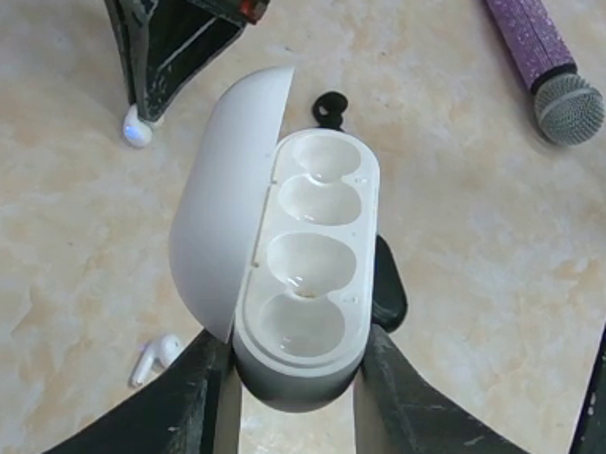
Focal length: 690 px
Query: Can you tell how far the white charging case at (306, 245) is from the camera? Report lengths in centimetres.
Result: 12.9 centimetres.
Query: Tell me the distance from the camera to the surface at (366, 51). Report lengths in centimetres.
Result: 53.3 centimetres.
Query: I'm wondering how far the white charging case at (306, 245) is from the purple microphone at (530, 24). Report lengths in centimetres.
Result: 51.6 centimetres.
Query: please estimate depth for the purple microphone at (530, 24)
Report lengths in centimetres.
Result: 57.7 centimetres.
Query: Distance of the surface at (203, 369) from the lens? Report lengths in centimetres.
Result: 10.9 centimetres.
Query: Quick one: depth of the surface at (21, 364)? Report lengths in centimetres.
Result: 32.3 centimetres.
